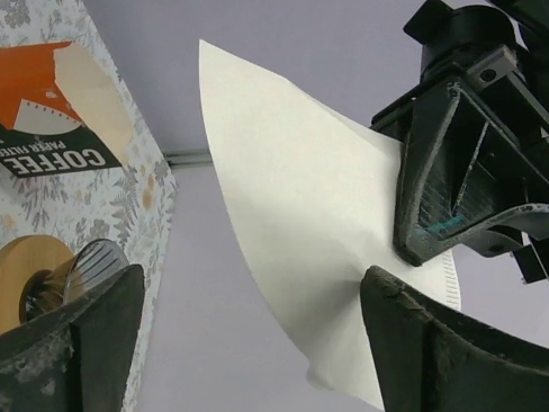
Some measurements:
[request] Please report the distance between the lens and the coffee filter at x=314, y=220. Reply in plain English.
[reply] Roughly 5 in.
[request] What distance separates the surface at x=151, y=200 from the camera? Reply in plain English.
[reply] The surface at x=151, y=200 sits about 33 in away.
[request] The surface at x=502, y=81 is how far from the camera? Reply in plain English.
[reply] I'd estimate 8 in.
[request] How much distance separates the camera from the small round orange-tan dripper at x=9, y=287? Reply in plain English.
[reply] The small round orange-tan dripper at x=9, y=287 sits about 12 in away.
[request] Guess how far the packet at x=27, y=107 is from the lens. Reply in plain English.
[reply] Around 15 in.
